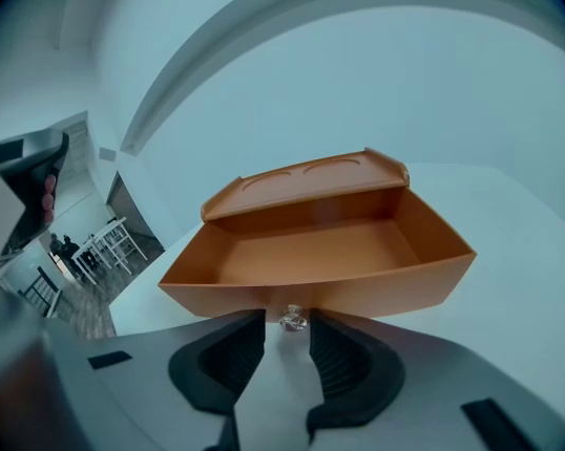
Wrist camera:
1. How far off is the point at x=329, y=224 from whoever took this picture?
approx. 20.5 centimeters
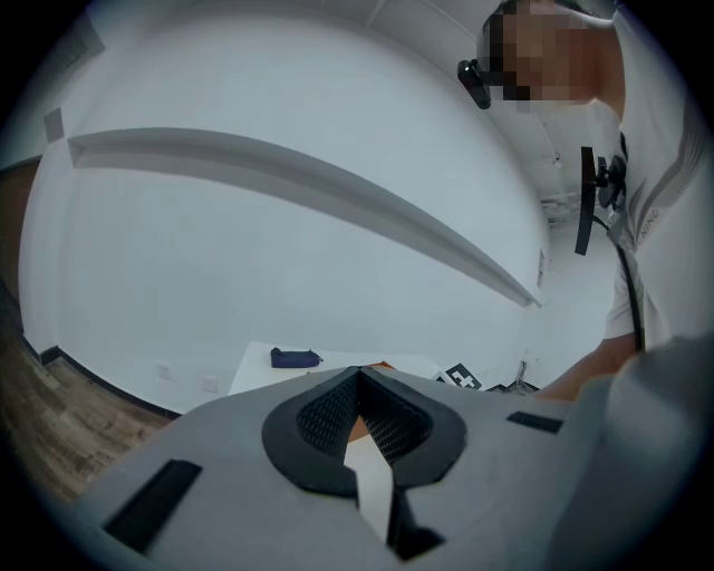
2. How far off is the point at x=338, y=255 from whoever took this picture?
approx. 81.3 centimeters
